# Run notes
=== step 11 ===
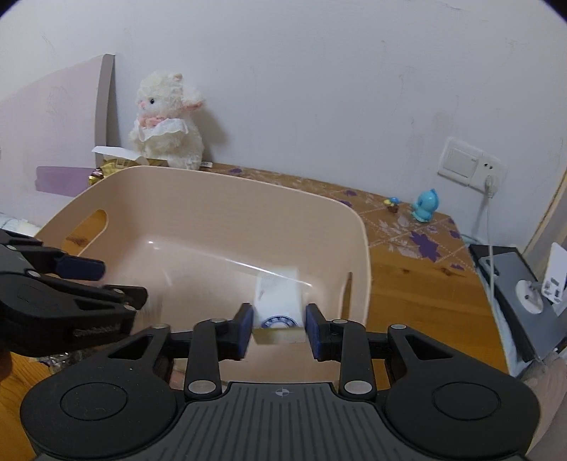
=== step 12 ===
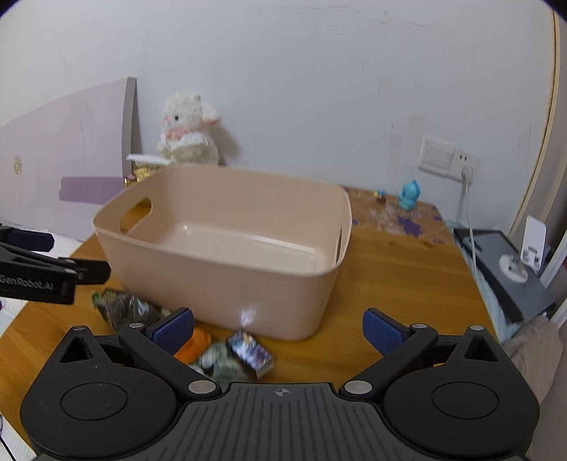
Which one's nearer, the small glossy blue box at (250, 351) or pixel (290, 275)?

pixel (290, 275)

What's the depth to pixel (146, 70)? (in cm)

53.9 centimetres

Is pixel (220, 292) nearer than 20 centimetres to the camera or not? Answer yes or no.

no

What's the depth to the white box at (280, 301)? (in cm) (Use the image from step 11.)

13.8 centimetres

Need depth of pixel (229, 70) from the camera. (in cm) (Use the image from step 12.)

53.2 centimetres

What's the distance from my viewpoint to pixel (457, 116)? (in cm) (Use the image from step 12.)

48.7 centimetres

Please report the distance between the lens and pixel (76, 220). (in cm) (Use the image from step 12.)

74.4 centimetres

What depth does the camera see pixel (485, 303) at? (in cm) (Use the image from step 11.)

33.3 centimetres

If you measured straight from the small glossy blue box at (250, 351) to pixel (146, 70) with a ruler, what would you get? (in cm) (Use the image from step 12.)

74.9 centimetres

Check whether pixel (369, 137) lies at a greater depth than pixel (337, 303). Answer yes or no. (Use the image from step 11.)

yes

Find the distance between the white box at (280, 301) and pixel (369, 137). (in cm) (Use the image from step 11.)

46.1 centimetres

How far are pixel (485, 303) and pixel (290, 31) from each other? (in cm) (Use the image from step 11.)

58.9 centimetres

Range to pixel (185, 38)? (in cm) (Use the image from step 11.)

39.7 centimetres

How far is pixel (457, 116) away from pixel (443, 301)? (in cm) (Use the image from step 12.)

46.7 centimetres

